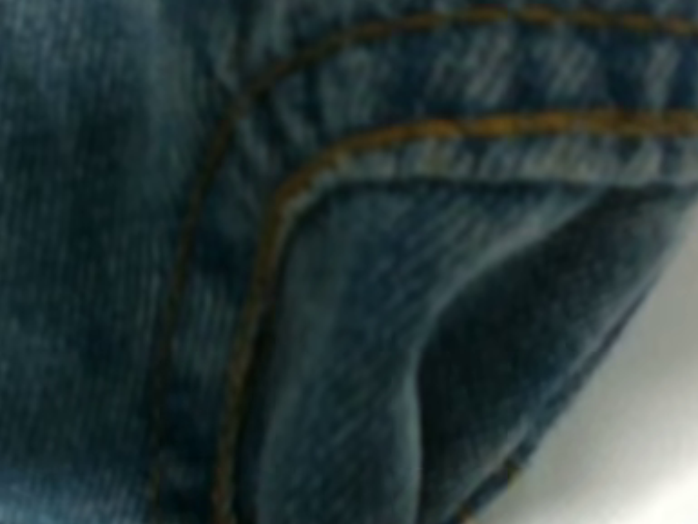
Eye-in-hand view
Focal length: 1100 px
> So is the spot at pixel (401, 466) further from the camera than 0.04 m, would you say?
yes
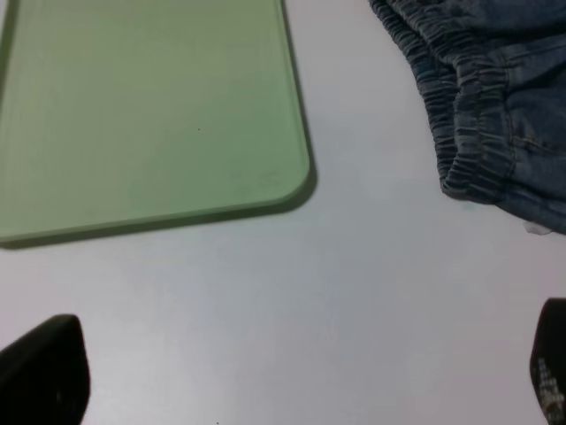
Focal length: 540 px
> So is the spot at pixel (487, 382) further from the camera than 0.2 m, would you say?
yes
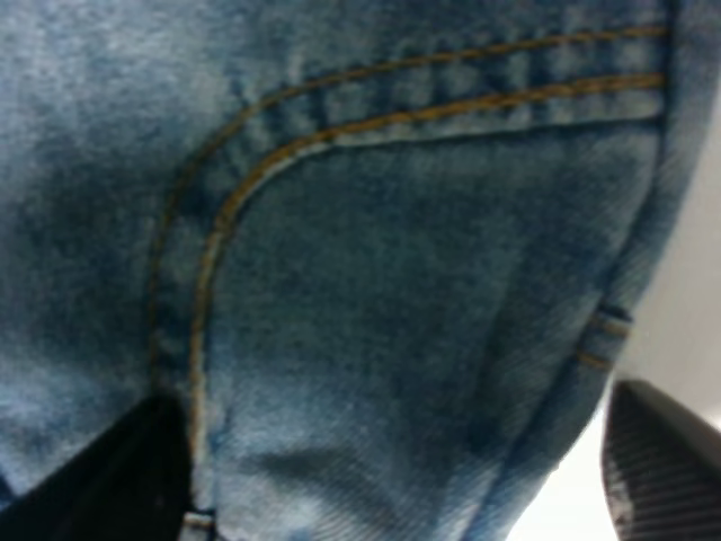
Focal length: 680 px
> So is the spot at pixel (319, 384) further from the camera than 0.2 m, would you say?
no
